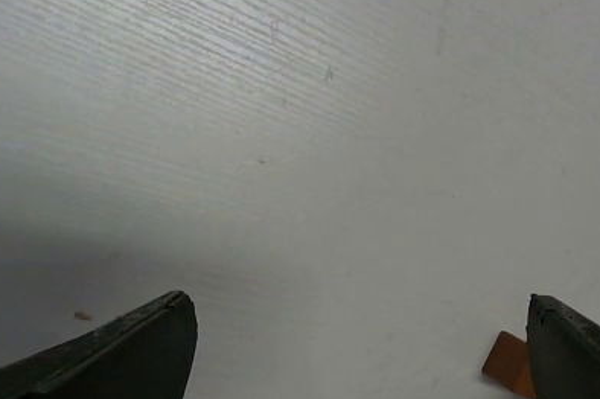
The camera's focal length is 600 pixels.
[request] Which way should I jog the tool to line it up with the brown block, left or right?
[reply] right
